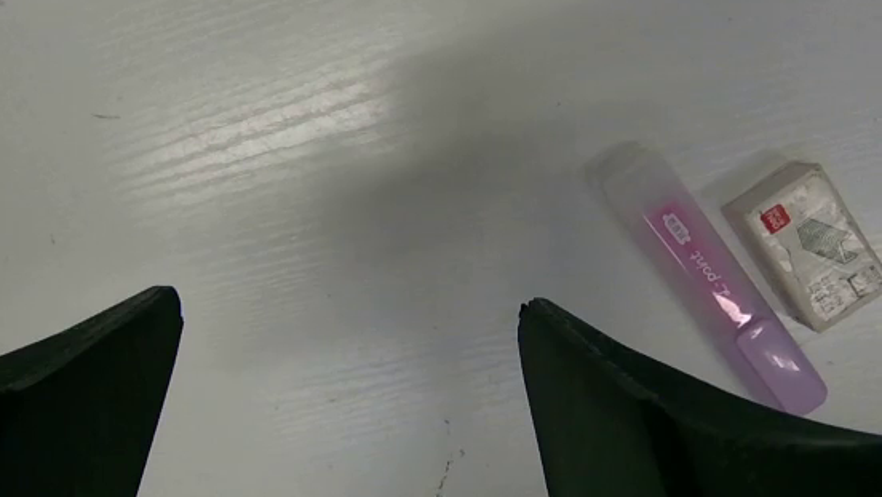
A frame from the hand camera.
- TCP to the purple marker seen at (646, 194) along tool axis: 8 centimetres.
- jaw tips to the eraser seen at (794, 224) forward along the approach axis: 6 centimetres.
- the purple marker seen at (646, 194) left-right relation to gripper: Right.
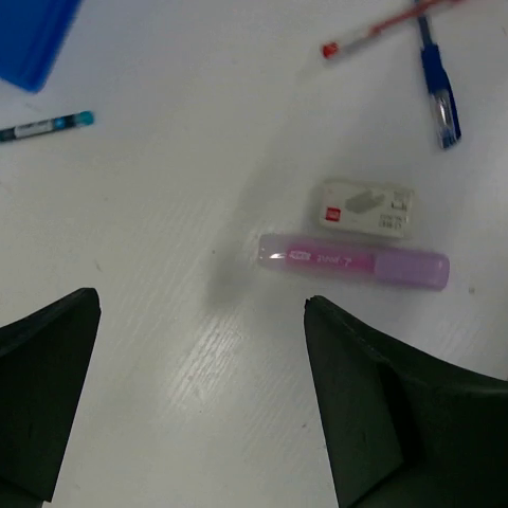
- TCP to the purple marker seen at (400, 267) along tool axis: 8 centimetres.
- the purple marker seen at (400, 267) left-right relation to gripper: Right.
